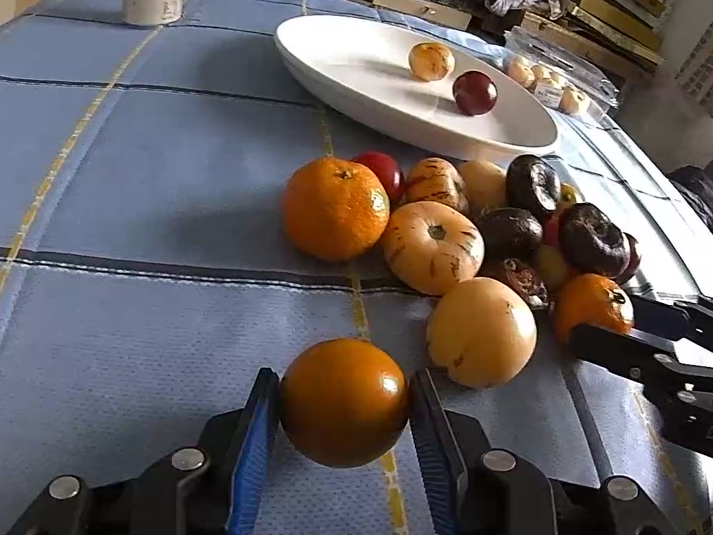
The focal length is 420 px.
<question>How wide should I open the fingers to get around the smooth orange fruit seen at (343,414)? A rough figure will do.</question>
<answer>35 mm</answer>
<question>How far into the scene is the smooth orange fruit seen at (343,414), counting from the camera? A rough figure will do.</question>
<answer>105 mm</answer>
